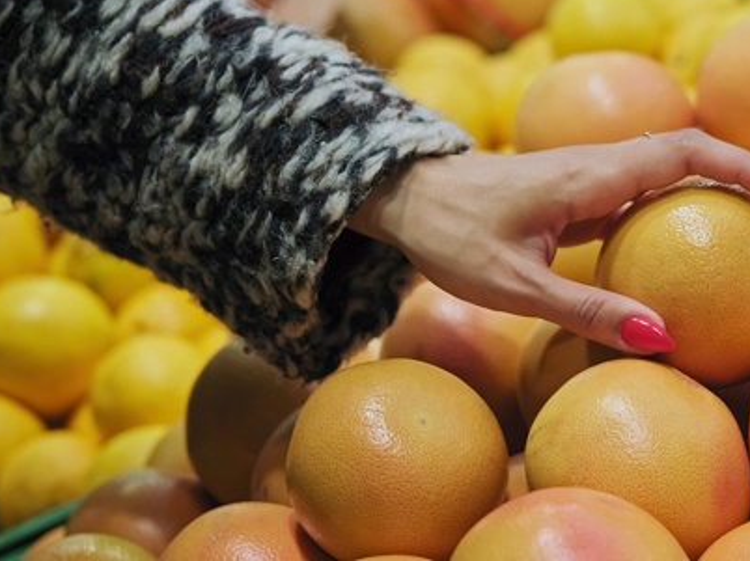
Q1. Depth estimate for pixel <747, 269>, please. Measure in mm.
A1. The range from the camera to pixel <747, 269> is 764 millimetres.

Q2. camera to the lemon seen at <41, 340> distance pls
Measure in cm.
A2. From the viewpoint of this photo, the lemon seen at <41, 340> is 122.3 centimetres away.

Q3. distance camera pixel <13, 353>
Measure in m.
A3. Along the camera's viewing axis, pixel <13, 353> is 1.219 metres out.

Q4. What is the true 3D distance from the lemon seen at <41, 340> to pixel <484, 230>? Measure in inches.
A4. The 3D distance between the lemon seen at <41, 340> and pixel <484, 230> comes to 20.8 inches.

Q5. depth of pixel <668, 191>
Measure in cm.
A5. Pixel <668, 191> appears at a camera distance of 79.4 centimetres.

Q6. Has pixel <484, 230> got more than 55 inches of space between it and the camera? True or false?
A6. False.

